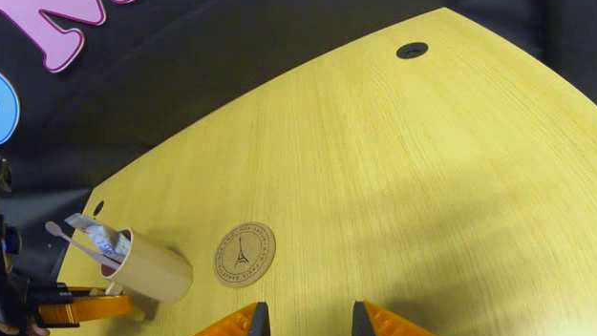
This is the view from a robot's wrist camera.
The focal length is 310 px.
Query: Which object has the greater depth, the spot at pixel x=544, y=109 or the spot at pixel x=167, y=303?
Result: The spot at pixel x=167, y=303.
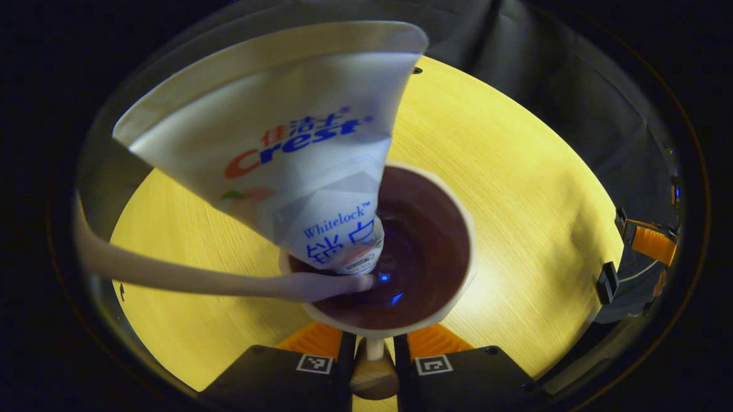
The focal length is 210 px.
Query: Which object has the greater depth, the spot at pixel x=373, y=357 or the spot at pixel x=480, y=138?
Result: The spot at pixel x=480, y=138.
